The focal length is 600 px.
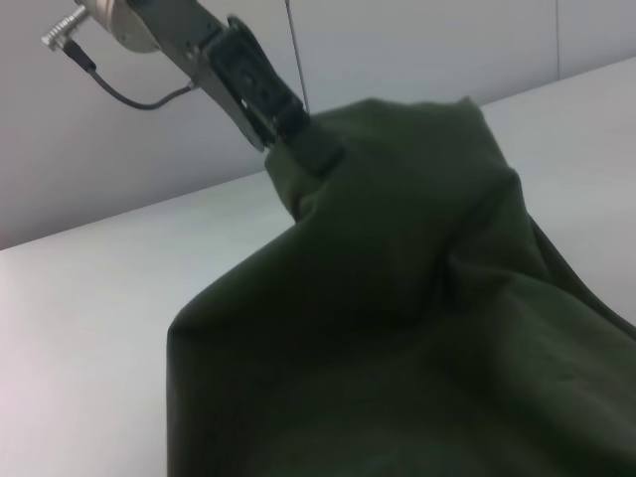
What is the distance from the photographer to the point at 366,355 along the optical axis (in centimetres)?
34.7

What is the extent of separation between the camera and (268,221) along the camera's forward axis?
23.21 inches

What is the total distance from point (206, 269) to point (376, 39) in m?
0.418

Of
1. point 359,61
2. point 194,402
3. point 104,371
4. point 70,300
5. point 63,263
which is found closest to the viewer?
point 194,402

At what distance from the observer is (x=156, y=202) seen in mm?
738

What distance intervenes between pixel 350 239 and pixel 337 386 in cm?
8.1

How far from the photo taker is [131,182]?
722 mm

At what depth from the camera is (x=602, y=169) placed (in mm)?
545

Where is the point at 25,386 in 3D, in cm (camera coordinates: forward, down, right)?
(39.5, 9.4, -19.4)

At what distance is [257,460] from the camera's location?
0.991ft

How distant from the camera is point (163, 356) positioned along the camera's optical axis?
39.8 centimetres

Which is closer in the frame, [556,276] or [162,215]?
[556,276]

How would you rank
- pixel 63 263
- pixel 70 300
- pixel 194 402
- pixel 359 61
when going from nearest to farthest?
pixel 194 402, pixel 70 300, pixel 63 263, pixel 359 61

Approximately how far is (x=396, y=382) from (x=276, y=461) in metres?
0.076

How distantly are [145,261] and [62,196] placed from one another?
0.216 metres

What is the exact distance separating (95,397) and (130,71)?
434 mm

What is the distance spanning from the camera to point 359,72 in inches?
30.59

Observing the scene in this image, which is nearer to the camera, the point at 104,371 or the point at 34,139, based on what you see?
the point at 104,371

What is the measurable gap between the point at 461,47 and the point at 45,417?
68.2cm

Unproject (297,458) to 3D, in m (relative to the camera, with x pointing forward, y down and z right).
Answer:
(0.297, 0.107, -0.013)

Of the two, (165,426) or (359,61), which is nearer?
(165,426)

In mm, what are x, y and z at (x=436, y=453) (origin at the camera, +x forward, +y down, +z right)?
(281, 99, 52)

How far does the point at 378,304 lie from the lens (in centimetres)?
35.2
